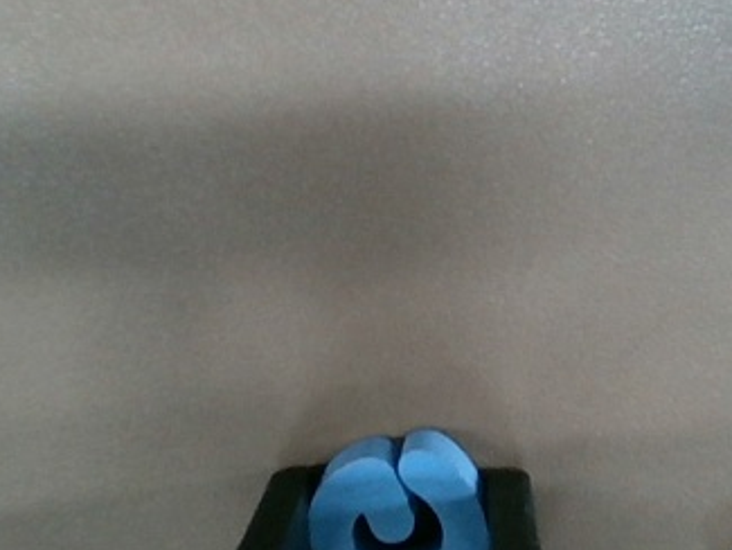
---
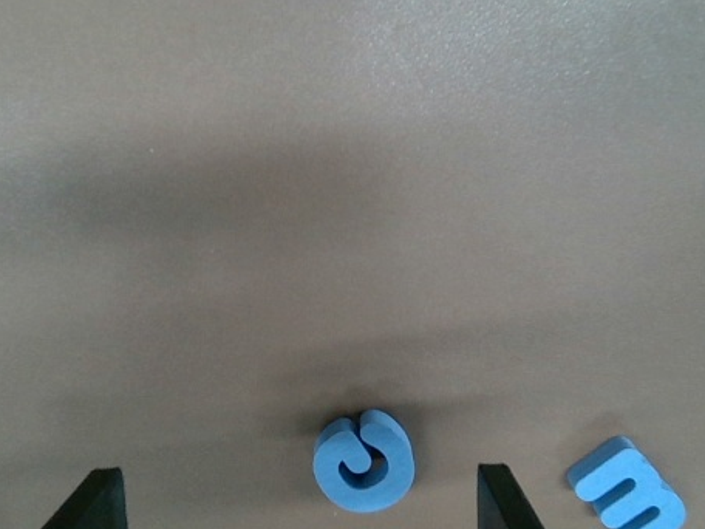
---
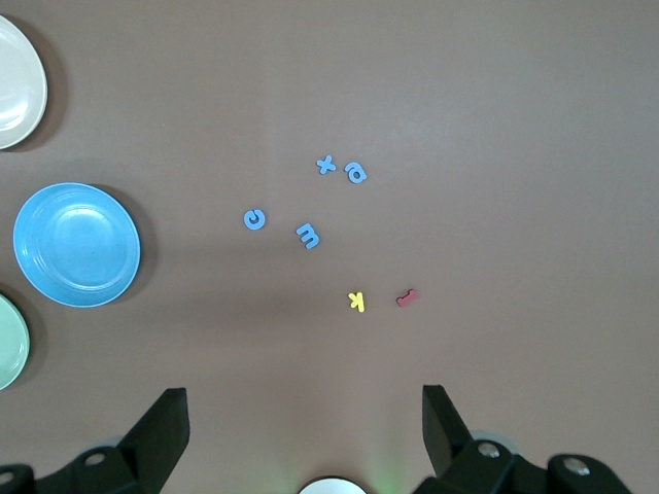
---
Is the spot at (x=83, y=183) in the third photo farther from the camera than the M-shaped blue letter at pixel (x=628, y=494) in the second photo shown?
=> yep
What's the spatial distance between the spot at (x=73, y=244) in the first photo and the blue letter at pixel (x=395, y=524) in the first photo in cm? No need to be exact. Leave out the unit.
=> 7
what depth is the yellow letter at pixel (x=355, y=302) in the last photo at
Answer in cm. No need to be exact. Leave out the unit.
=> 65
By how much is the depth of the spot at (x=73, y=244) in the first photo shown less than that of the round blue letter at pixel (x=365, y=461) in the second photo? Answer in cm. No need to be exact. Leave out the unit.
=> 3
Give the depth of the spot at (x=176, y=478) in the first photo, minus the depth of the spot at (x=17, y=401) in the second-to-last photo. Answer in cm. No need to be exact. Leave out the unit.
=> -3
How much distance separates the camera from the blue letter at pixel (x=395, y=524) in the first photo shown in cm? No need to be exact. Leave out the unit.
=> 15
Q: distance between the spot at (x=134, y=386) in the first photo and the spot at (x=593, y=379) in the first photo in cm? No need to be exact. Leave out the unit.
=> 8
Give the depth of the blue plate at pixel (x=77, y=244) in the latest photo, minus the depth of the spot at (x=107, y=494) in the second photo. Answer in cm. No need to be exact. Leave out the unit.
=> 50
